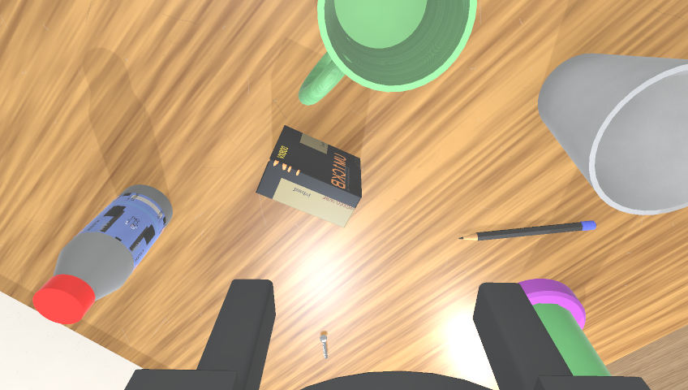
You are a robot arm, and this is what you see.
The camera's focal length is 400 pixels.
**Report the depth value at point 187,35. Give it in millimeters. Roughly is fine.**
282

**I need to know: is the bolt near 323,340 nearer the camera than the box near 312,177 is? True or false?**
false

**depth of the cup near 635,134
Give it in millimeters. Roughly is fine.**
274

